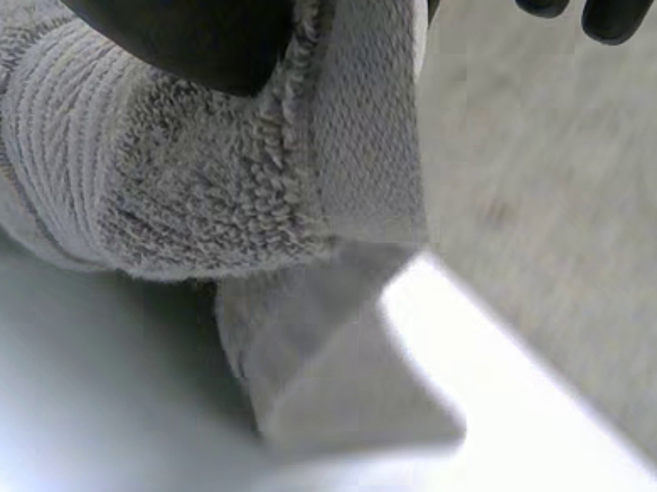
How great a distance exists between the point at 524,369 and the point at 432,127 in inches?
9.42

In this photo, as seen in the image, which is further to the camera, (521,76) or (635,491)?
(521,76)

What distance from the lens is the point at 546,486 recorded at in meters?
0.43

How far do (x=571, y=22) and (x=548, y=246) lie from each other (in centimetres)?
19.8

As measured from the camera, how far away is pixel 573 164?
56.6 centimetres

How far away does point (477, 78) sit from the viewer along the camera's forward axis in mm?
607

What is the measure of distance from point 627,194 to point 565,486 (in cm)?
24.4

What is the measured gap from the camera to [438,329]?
1.721ft

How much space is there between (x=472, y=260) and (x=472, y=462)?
24.8 centimetres

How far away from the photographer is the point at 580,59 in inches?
21.97

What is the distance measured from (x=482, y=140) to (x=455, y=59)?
8.3 cm

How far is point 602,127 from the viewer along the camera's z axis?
552mm

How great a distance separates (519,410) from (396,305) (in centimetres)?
11.7

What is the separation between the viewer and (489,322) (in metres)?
0.59

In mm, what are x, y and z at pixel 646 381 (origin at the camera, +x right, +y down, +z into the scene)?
(261, 111, 545)

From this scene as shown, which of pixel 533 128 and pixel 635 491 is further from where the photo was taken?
pixel 533 128

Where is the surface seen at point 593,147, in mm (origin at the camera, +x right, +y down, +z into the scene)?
(228, -85, 557)

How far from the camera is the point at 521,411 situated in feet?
1.62

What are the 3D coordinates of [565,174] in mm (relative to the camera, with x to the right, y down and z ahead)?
(207, -63, 570)

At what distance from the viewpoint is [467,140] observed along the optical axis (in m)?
0.61
